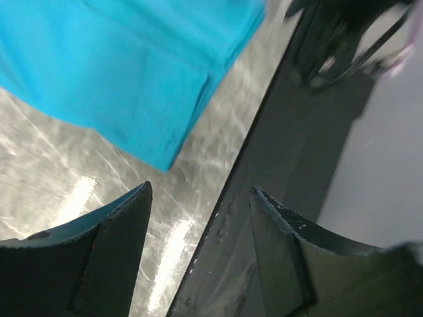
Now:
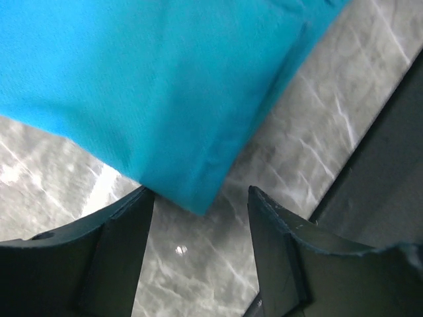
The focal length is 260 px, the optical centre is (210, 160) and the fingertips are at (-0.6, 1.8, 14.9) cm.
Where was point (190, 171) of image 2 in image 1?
[159, 148]
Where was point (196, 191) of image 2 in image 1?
[163, 159]
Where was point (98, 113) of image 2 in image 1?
[108, 118]
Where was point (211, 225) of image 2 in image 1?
[171, 185]
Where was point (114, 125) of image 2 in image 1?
[117, 124]
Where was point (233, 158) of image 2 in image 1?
[182, 141]
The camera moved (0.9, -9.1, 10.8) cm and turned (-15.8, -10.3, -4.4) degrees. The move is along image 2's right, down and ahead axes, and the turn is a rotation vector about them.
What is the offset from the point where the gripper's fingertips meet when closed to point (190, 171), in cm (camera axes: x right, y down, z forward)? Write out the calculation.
In image 1: (159, 148)
Lens distortion: small
Corrected for the turn = (159, 148) rotated by (15.8, 10.3, 4.4) degrees = (209, 72)
Shift in y = 72 − 171 = -99 px
Pixels from centre = 72 − 160 = -88 px
Depth = (focal length × move down − pixels from centre × move ahead) / shift = (260 × (-9.1) − (-88) × 10.8) / (-99) = (-2366 − (-950.4)) / (-99) = -1415.6 / (-99) = 14.3 cm
Right of the camera = (x − centre x) × depth / focal length = (190 − 210) × 14.3 / 260 = -1.1 cm
Down from the camera = (y − centre y) × depth / focal length = (171 − 160) × 14.3 / 260 = 0.6 cm
From the fingertips = (right, down, depth) − fingertips = (-1.1, 0.6, 14.3) − (-0.6, 1.8, 14.9) = (-0.5, -1.2, -0.6) cm
Is that point where the fingertips would close? maybe
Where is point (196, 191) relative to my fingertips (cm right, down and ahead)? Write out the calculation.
In image 1: (163, 159)
Lens distortion: small
Corrected for the turn = (163, 159) rotated by (15.8, 10.3, 4.4) degrees = (213, 84)
Shift in y = 84 − 191 = -107 px
Pixels from centre = 84 − 160 = -76 px
Depth = (focal length × move down − pixels from centre × move ahead) / shift = (260 × (-9.1) − (-76) × 10.8) / (-107) = (-2366 − (-820.8)) / (-107) = -1545.2 / (-107) = 14.4 cm
Right of the camera = (x − centre x) × depth / focal length = (196 − 210) × 14.4 / 260 = -0.8 cm
Down from the camera = (y − centre y) × depth / focal length = (191 − 160) × 14.4 / 260 = 1.7 cm
From the fingertips = (right, down, depth) − fingertips = (-0.8, 1.7, 14.4) − (-0.6, 1.8, 14.9) = (-0.2, -0.1, -0.5) cm
Is that point where the fingertips would close? yes
